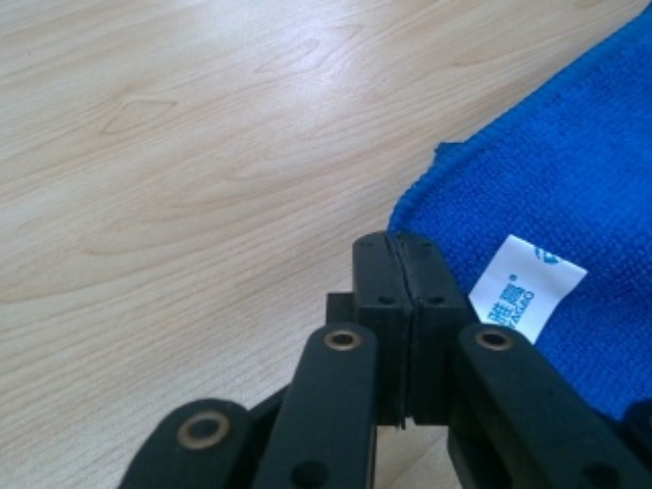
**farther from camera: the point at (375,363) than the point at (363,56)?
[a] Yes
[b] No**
[b]

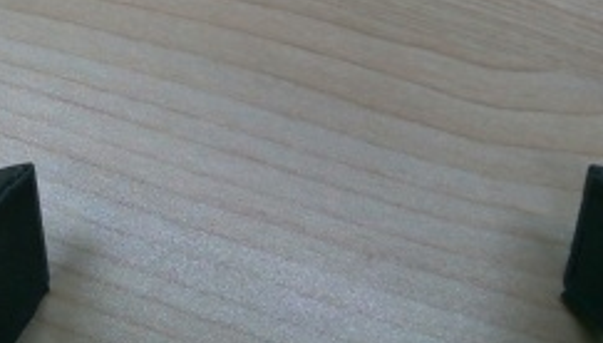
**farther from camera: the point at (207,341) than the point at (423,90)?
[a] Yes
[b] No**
[b]

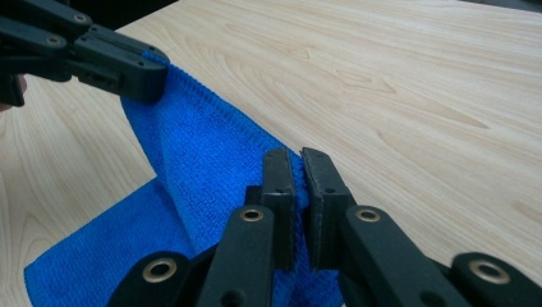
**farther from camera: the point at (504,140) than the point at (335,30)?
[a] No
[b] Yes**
[a]

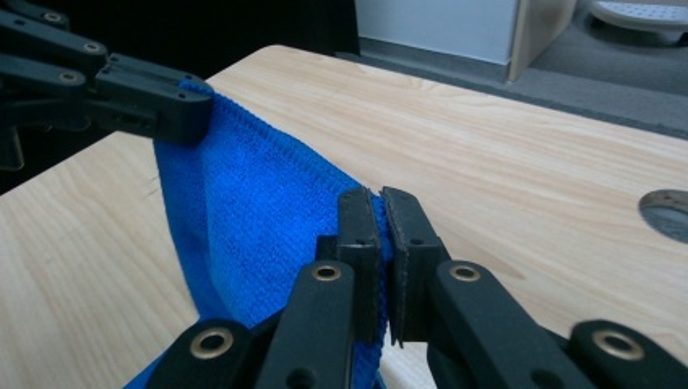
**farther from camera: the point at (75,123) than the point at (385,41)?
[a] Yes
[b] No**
[b]

